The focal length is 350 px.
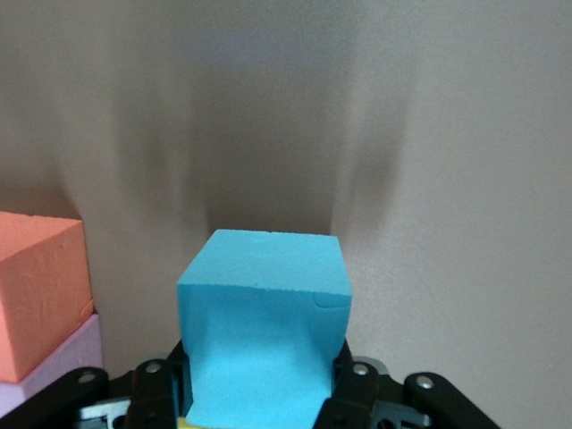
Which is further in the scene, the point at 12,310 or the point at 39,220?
the point at 39,220

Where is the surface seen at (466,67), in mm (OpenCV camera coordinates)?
(82, -70, 159)

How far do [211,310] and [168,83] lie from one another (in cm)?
11.8

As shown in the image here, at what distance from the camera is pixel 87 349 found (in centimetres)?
21.1

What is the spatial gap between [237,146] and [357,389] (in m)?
0.126

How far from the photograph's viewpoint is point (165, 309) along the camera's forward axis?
8.34 inches

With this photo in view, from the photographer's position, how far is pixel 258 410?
0.126 meters

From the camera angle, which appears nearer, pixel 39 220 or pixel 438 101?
pixel 438 101

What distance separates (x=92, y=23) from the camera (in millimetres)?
167

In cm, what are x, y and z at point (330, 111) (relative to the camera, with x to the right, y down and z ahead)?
(2.0, -5.3, 17.0)

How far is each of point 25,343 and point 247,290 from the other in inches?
5.11

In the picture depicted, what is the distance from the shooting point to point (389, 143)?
0.172 metres

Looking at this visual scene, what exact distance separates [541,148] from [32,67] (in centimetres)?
25.8

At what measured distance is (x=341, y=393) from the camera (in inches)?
3.87

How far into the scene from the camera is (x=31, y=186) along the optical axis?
195mm

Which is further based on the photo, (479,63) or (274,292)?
(479,63)

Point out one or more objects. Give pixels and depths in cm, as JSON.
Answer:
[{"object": "blue cube", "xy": [261, 331], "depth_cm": 11.8}]

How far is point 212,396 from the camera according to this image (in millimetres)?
126
